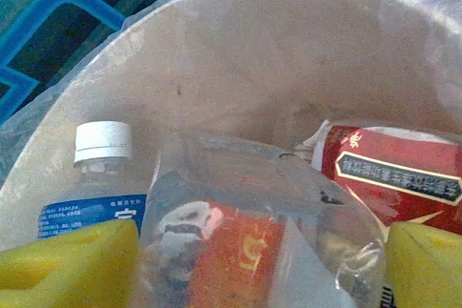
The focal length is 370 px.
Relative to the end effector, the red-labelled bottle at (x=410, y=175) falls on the right.
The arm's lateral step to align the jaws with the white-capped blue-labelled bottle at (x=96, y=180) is eight centimetres to the left.
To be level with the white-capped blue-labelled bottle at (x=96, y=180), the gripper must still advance seven centimetres.
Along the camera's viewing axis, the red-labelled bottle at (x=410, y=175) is eleven centimetres out.
